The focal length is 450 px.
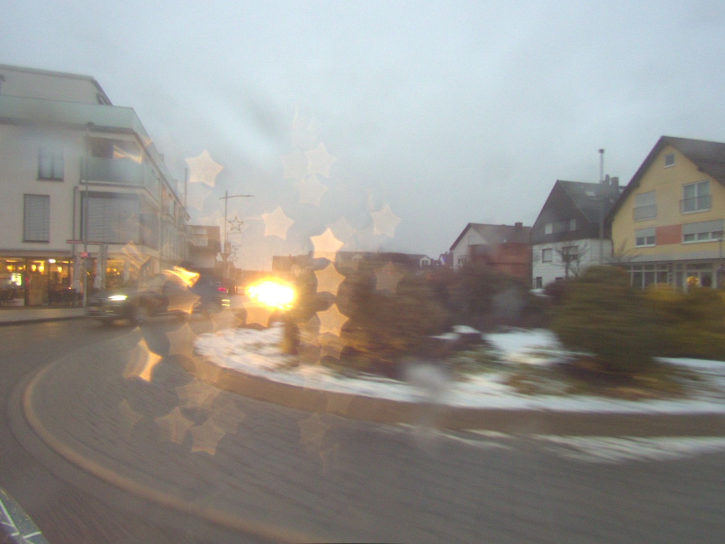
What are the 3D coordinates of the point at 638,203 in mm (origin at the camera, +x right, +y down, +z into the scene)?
(22383, -5396, 37147)

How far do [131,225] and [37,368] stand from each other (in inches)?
740

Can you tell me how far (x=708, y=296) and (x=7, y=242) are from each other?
2835 cm

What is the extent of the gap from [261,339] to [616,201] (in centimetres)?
3831

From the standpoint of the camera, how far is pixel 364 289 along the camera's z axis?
6.35m

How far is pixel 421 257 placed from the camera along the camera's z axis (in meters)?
11.3

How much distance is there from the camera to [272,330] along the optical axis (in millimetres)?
10062

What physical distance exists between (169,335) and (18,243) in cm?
1761

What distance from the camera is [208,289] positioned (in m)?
16.2

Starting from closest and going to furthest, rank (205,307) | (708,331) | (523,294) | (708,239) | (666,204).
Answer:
(708,331) < (523,294) < (205,307) < (708,239) < (666,204)

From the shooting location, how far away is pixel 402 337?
653 cm

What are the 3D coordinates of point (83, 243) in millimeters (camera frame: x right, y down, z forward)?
(-12738, -1251, 20368)

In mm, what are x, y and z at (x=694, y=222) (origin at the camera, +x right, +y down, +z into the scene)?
(23544, -3423, 32490)

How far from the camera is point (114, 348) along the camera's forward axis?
9.22 metres

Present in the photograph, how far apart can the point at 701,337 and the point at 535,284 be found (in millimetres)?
3650

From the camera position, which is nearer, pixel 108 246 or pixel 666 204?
pixel 108 246

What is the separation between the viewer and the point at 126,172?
2444 centimetres

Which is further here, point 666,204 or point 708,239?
point 666,204

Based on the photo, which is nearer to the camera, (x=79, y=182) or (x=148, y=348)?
(x=148, y=348)

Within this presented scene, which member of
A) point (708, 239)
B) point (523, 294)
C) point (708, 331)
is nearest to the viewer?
point (708, 331)

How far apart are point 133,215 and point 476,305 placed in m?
21.8

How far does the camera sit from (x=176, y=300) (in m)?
14.8

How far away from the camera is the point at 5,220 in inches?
899
